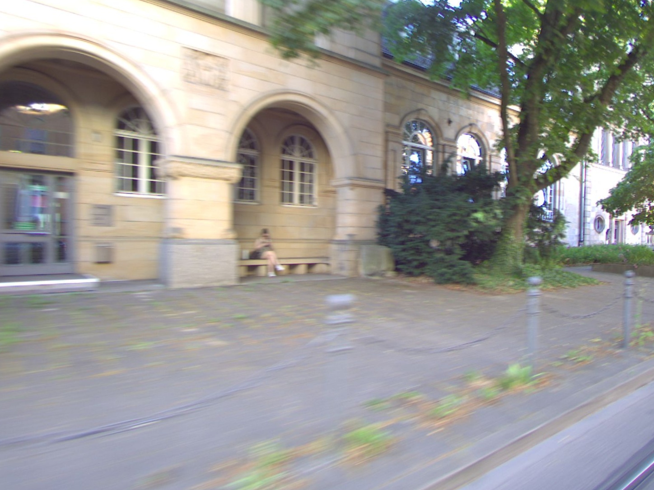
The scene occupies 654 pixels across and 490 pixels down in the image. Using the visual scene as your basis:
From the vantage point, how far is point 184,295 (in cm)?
892

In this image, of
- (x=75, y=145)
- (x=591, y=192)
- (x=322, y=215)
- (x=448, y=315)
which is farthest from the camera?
(x=591, y=192)

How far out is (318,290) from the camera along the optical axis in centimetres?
977

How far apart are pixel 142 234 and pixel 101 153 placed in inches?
82.2

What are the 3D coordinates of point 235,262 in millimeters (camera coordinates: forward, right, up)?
(12621, -2494, -472)

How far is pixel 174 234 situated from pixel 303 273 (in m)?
4.51

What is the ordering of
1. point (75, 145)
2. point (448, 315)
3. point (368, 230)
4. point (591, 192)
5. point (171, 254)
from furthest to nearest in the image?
point (591, 192) > point (368, 230) > point (75, 145) > point (171, 254) > point (448, 315)

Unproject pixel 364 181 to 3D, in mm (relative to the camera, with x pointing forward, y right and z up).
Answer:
(13036, 1106, 1792)

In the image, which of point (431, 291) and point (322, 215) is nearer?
point (431, 291)

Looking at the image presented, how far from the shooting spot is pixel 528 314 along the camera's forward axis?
7.79 meters

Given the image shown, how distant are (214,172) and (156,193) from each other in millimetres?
2564

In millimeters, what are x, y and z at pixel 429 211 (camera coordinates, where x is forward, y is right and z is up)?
(11038, 2560, 797)

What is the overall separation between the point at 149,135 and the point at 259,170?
10.4 feet

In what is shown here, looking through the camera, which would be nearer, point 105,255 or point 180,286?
point 180,286

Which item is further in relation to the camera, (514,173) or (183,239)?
(514,173)

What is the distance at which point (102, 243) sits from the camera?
36.4ft

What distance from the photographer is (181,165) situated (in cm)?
1006

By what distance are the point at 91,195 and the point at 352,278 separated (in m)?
6.67

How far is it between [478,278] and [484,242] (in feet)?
9.67

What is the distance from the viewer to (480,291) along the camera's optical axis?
10329 mm

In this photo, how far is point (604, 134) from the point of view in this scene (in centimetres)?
2971

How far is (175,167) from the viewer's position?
32.8 feet

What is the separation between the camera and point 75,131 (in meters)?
11.1
